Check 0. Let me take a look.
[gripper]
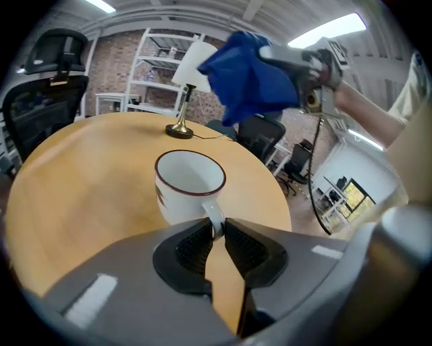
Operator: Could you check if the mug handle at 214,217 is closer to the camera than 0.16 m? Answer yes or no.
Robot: Yes.
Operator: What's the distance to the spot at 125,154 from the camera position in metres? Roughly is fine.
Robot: 0.21
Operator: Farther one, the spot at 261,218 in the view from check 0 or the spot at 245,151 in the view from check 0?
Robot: spot at 245,151 in the view from check 0
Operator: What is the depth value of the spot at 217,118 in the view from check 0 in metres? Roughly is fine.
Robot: 2.12
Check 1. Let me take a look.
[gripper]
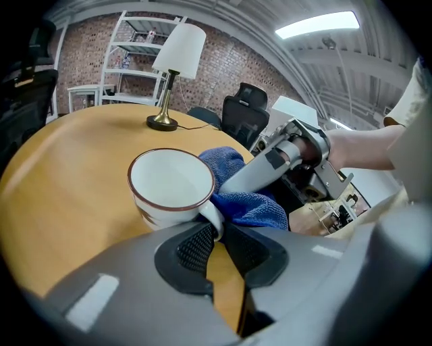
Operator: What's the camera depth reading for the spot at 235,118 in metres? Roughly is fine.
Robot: 0.94
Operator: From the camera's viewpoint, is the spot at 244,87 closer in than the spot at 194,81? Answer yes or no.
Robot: Yes.
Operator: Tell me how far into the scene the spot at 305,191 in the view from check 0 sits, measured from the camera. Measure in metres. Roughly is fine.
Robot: 2.42
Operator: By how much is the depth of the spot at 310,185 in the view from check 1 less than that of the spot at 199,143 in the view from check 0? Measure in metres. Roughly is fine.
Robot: 0.34
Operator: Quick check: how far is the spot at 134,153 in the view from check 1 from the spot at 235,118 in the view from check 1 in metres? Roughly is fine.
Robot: 0.95
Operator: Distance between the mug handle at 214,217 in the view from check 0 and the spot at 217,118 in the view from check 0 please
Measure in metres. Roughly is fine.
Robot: 2.35
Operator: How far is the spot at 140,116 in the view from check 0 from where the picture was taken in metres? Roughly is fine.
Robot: 0.49
